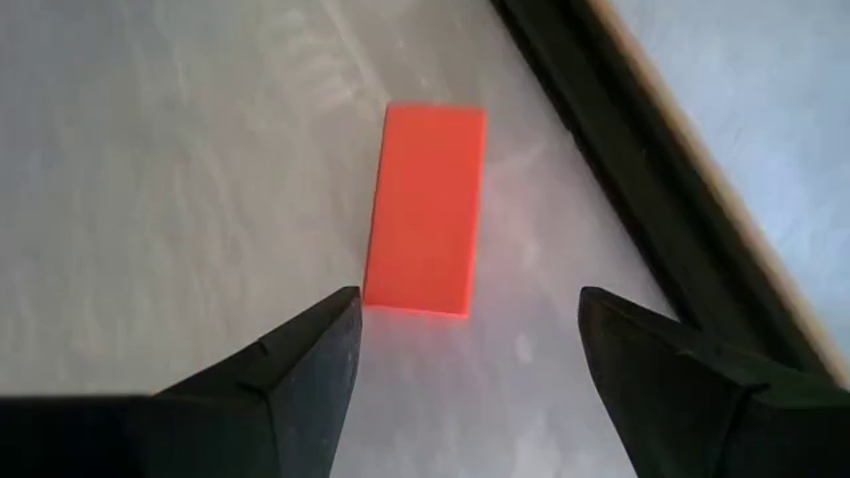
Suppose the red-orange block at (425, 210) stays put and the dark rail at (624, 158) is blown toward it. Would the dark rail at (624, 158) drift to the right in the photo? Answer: No
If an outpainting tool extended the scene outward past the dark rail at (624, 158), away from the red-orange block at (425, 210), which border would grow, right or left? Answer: Right
